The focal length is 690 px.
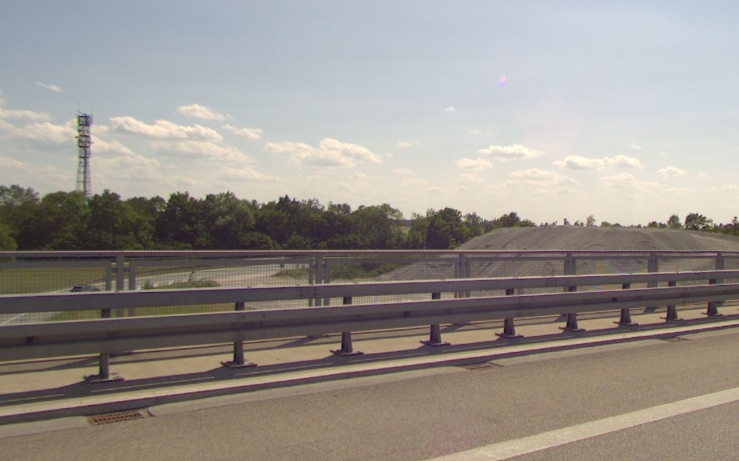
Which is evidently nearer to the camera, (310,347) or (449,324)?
(310,347)

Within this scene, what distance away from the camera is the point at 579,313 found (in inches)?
460

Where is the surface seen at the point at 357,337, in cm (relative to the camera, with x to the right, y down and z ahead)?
(-13, 136, 915)

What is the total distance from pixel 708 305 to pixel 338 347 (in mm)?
8634

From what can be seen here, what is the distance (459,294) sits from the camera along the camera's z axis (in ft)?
34.3

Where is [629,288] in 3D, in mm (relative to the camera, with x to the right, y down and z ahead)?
(4149, 891, 10585)

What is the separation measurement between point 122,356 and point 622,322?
7503mm

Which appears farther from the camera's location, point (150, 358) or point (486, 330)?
point (486, 330)

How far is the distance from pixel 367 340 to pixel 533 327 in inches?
115

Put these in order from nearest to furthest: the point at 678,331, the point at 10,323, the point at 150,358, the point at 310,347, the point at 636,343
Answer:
the point at 10,323
the point at 150,358
the point at 310,347
the point at 636,343
the point at 678,331

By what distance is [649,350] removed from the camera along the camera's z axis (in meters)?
8.93

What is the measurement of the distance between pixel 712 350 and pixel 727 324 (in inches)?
113

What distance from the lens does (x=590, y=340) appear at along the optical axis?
30.9 feet

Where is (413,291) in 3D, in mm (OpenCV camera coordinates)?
(577, 751, 8754)

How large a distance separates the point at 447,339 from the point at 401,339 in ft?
2.10

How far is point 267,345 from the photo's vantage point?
335 inches

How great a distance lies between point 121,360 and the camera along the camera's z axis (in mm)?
7636

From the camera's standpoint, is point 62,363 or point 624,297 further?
point 624,297

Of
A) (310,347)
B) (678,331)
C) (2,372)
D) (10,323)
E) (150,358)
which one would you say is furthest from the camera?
(678,331)

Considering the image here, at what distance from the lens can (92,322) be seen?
6.62 m

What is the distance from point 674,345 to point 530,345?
7.42ft

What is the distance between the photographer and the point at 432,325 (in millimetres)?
9111

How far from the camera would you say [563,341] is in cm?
926
